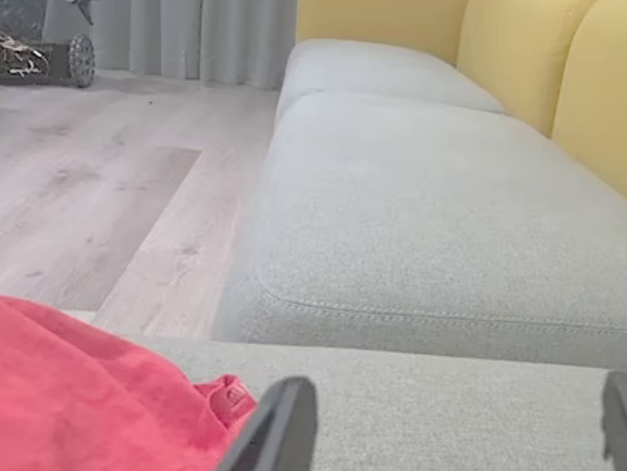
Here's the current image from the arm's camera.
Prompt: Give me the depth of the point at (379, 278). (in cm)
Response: approx. 67.1 cm

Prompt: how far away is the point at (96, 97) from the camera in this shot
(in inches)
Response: approx. 123.7 in

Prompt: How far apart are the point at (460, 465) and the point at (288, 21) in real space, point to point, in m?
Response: approx. 3.550 m

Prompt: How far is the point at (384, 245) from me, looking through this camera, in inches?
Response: approx. 28.3 in

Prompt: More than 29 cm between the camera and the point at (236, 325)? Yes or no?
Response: yes

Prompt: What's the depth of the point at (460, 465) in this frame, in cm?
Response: approx. 35.0 cm

